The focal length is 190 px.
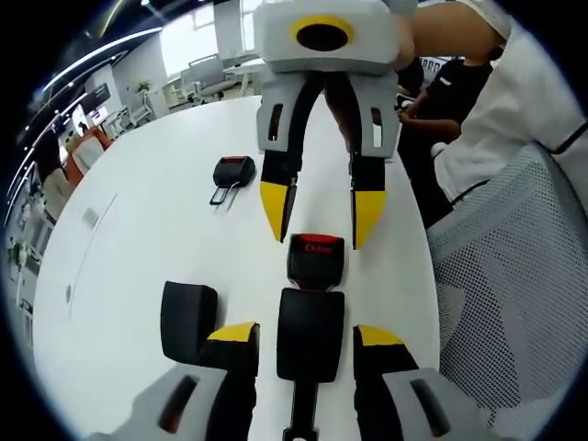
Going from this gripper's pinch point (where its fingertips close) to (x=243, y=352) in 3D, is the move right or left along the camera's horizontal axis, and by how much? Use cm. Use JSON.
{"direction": "left", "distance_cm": 3.0}

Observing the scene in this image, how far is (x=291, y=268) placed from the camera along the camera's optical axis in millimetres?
164

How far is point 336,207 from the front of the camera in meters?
0.230

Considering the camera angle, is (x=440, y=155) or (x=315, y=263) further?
(x=440, y=155)

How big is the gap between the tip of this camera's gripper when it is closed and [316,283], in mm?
49

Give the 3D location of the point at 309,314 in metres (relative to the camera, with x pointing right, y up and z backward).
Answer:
(0.004, -0.058, -0.134)

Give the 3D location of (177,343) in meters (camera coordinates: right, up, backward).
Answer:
(-0.105, -0.090, -0.120)

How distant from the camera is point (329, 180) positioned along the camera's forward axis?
255 millimetres

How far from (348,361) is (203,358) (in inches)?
4.94

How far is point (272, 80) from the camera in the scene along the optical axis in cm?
10.9

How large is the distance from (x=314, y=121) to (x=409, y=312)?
1.253 ft

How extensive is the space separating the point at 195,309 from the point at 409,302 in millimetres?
197

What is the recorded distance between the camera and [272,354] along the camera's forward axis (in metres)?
0.143

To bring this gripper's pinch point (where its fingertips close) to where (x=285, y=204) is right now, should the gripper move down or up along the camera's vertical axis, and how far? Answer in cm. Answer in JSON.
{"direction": "up", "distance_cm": 8.0}

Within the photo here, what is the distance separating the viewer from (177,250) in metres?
0.198

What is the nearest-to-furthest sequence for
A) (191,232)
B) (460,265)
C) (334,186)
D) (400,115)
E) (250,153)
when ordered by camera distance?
1. (460,265)
2. (191,232)
3. (334,186)
4. (250,153)
5. (400,115)

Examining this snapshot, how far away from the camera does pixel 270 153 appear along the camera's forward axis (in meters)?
0.130

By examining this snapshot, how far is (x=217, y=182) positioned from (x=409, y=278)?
0.264m

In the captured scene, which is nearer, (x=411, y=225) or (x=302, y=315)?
(x=302, y=315)

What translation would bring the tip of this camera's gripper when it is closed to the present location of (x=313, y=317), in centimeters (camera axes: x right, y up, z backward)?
(0.4, -0.1, -1.7)

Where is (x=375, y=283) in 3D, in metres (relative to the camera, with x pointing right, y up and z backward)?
(0.071, -0.047, -0.178)

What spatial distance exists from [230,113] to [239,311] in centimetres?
48.7

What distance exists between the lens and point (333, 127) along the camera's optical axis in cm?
34.6

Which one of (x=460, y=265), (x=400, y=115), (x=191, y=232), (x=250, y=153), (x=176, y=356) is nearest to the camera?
(x=176, y=356)

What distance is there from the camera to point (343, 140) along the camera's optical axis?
12.50 inches

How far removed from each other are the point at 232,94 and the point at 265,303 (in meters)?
2.362

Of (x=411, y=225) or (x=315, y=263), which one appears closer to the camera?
(x=315, y=263)
